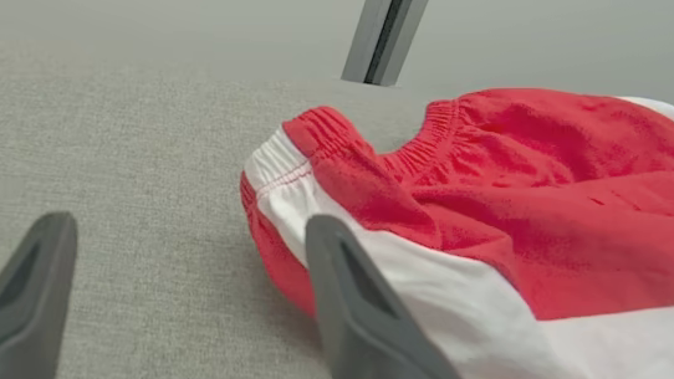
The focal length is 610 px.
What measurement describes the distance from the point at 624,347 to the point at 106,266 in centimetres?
18.6

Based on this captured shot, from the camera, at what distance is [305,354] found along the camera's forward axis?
20.6cm

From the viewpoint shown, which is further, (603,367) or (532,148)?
(532,148)

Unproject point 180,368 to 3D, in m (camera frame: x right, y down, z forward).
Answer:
(-0.049, 0.057, 0.188)

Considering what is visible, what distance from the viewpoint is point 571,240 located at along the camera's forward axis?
0.236 metres

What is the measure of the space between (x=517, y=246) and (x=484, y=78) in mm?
589

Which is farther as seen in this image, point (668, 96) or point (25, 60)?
point (668, 96)

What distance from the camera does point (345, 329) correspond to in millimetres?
83

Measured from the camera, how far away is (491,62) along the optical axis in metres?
0.780

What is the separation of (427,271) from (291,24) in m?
0.570

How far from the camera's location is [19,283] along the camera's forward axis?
3.08 inches

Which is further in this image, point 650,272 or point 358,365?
point 650,272

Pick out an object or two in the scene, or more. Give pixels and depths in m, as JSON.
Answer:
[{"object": "garment", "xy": [600, 257], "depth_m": 0.239}]

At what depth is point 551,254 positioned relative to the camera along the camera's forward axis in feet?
0.771

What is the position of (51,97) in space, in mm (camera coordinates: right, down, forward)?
(-153, -50, 307)

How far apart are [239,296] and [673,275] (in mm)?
159

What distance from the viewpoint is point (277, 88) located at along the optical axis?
1.265 feet

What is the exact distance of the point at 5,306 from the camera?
0.243ft
